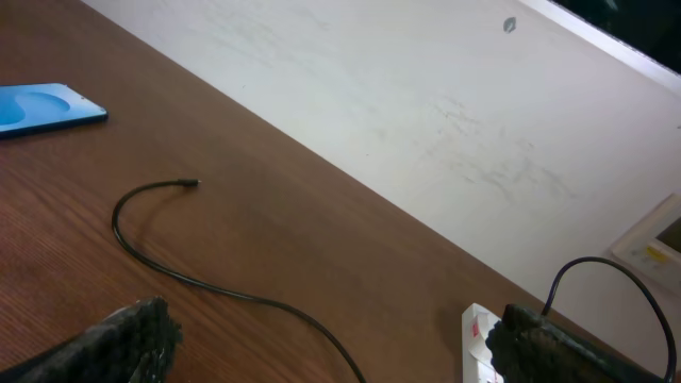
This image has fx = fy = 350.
Query: Relative to where the hand is now, is the phone left or right?
Result: Left.
Query: How far away along the pointing direction is the phone from the gripper fingertips, in millimeters?
Result: 290 millimetres.
